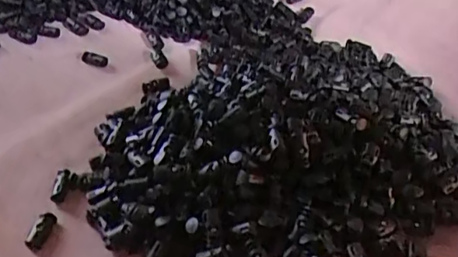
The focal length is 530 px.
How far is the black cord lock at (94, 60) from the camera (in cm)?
56.7
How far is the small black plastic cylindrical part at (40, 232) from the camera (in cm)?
39.6
